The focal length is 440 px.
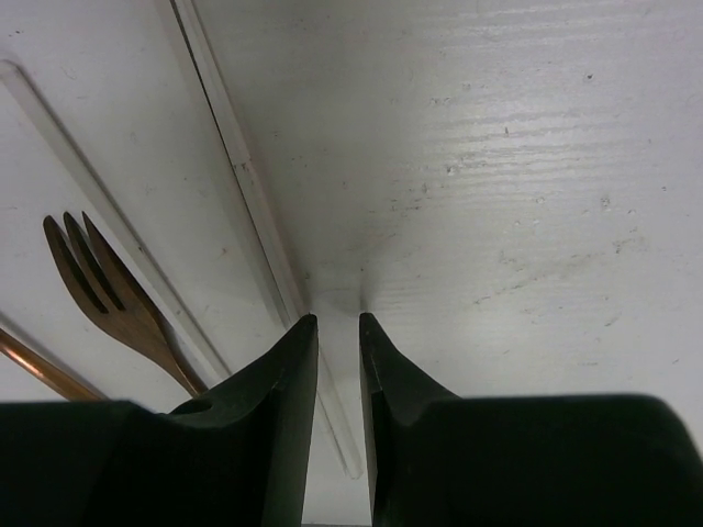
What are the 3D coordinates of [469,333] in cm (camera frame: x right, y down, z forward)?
(4.3, 2.4, 15.9)

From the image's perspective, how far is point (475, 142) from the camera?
0.363 feet

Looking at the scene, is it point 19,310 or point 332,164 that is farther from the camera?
point 19,310

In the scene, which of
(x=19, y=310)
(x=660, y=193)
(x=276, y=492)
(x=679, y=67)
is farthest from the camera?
(x=19, y=310)

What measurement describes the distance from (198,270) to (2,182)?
6.0 centimetres

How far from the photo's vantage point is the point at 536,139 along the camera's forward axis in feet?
0.359

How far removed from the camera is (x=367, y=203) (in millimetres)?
124

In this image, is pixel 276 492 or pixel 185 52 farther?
pixel 185 52

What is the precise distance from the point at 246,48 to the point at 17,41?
2.09 inches

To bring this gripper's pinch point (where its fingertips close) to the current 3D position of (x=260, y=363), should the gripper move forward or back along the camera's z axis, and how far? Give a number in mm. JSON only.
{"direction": "back", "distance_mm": 51}

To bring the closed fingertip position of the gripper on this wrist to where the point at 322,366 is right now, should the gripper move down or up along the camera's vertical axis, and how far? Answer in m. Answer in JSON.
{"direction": "down", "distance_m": 0.021}

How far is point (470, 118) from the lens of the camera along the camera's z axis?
10.7 cm

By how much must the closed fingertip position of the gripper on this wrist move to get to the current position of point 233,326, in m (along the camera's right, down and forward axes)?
(-0.040, 0.003, 0.013)

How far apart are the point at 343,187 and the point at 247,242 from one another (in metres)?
0.036

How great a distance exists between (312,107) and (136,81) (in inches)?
1.68

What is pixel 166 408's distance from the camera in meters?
0.204

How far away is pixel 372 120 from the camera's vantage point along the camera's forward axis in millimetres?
108

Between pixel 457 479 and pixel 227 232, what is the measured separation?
0.116 meters

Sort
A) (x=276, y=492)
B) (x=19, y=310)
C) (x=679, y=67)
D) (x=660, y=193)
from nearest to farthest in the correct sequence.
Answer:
(x=276, y=492)
(x=679, y=67)
(x=660, y=193)
(x=19, y=310)

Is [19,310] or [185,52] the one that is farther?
[19,310]

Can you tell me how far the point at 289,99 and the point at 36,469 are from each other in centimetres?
9.3

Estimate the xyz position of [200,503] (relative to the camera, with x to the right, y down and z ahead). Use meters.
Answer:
(-0.016, 0.025, 0.045)

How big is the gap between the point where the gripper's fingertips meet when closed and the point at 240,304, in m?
0.036

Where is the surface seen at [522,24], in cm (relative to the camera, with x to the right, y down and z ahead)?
(3.6, -5.2, 9.3)

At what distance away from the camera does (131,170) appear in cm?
12.0

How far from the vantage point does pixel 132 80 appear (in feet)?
0.340

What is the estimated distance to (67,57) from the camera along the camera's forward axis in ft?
0.331
